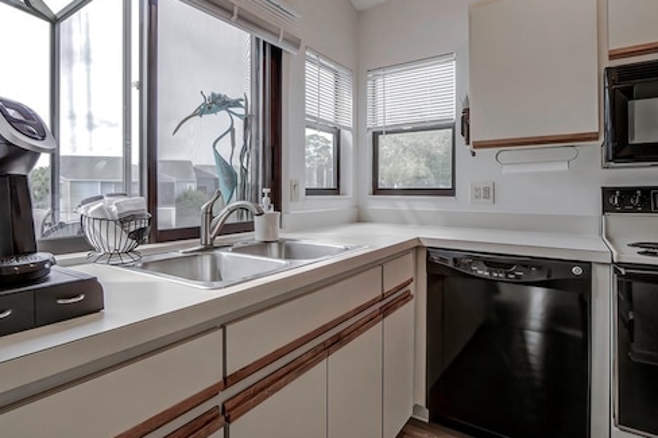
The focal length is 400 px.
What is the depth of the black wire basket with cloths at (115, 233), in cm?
120.3
